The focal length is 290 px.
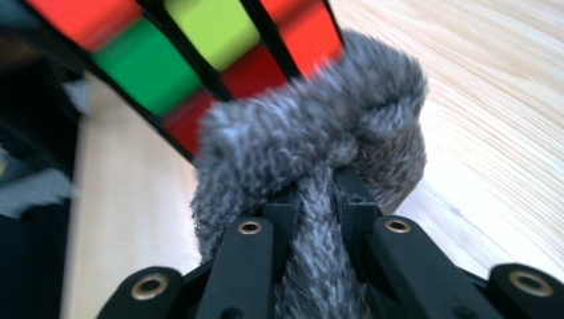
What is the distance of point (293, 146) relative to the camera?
0.258 ft

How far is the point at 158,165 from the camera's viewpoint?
0.229 meters

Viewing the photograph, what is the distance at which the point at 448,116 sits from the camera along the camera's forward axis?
211 mm

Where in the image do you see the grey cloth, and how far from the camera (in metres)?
(313, 153), 0.082 metres

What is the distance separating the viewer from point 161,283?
57 mm

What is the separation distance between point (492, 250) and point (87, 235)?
0.829 ft

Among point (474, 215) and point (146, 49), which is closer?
point (146, 49)

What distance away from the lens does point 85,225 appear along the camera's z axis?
0.677 ft

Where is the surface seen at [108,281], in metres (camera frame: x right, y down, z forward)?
(-0.107, 0.076, 0.178)

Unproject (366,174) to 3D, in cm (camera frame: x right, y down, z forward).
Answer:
(3.0, 0.5, 10.1)

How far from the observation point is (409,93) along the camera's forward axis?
0.293ft

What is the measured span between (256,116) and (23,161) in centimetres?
169.7

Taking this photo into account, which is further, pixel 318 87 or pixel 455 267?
pixel 318 87

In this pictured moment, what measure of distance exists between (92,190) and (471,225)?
263 millimetres

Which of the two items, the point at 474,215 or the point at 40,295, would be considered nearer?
the point at 474,215

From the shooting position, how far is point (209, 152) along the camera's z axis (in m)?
0.077

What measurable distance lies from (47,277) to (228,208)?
0.257 metres

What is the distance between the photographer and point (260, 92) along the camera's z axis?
0.082 metres
